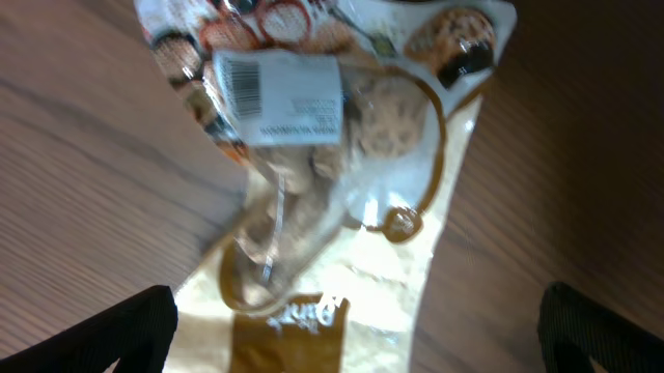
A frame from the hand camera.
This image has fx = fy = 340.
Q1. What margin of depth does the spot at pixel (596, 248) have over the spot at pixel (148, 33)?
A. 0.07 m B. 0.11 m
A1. A

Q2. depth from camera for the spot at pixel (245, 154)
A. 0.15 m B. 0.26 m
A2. A

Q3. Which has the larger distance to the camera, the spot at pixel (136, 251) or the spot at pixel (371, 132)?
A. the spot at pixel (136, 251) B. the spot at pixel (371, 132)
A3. A

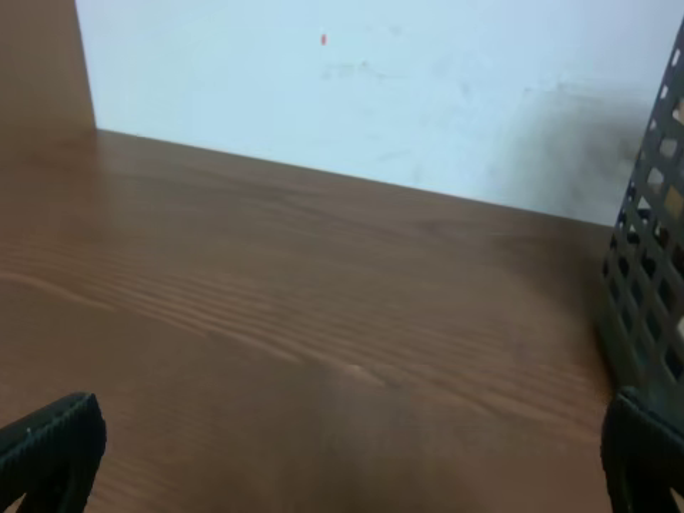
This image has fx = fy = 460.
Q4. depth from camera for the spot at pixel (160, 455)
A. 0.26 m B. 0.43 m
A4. A

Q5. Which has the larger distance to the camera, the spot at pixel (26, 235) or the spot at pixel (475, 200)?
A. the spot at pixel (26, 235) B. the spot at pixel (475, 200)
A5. B

